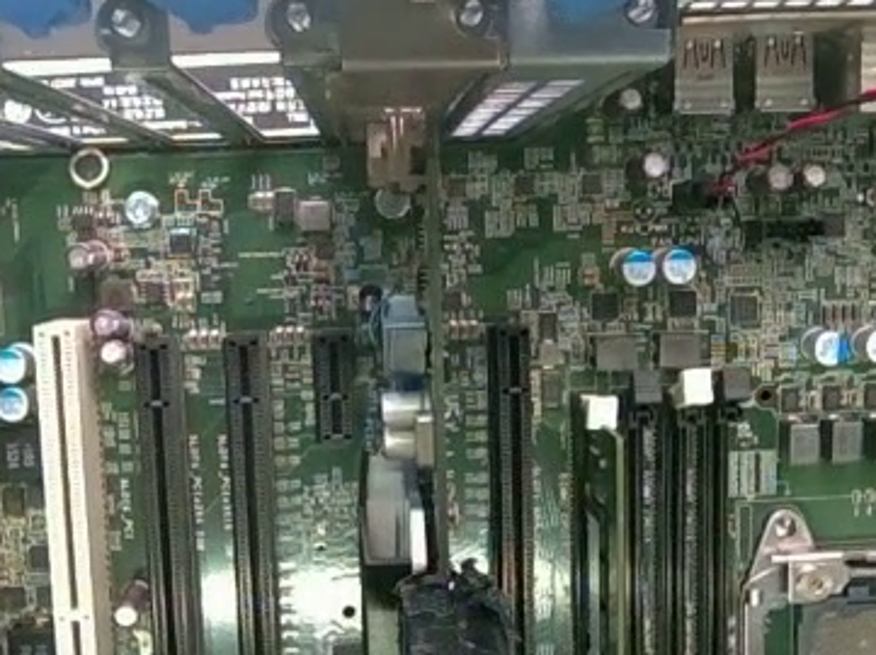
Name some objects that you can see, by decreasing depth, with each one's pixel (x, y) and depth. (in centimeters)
black memory slot: [331, 352]; 22.4 cm
blue capacitor: [678, 268]; 21.9 cm

